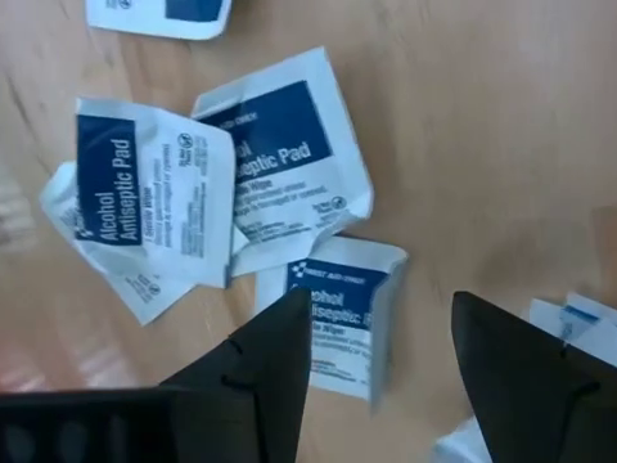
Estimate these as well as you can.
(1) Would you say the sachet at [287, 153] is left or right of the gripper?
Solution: left
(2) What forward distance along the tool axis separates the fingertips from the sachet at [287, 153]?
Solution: about 0.9 cm
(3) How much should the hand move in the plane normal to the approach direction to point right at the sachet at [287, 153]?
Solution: 2.6 cm to the left, 3.9 cm up
